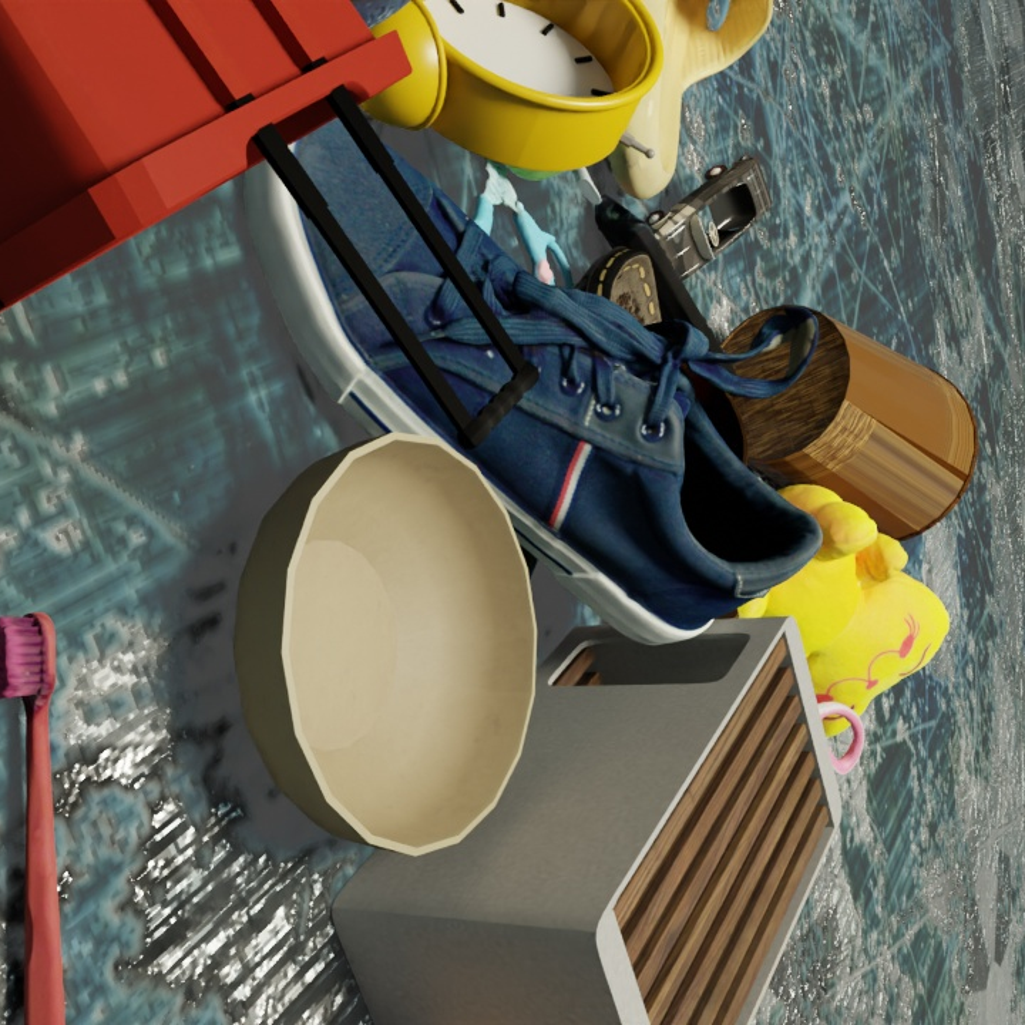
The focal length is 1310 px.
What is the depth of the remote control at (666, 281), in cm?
75.0
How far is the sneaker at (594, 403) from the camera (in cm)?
53.1
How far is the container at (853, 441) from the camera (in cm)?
85.9
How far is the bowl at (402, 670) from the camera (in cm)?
48.8
